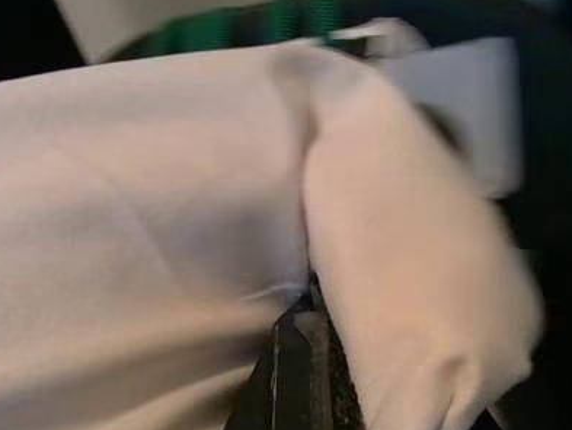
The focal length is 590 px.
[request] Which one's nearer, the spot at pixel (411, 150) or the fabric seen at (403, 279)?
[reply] the fabric seen at (403, 279)
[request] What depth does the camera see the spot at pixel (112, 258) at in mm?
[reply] 90 millimeters
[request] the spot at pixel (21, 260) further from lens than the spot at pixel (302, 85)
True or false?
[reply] false
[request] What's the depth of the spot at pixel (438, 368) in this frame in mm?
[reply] 68 millimeters
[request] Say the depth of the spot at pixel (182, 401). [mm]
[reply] 83 millimeters
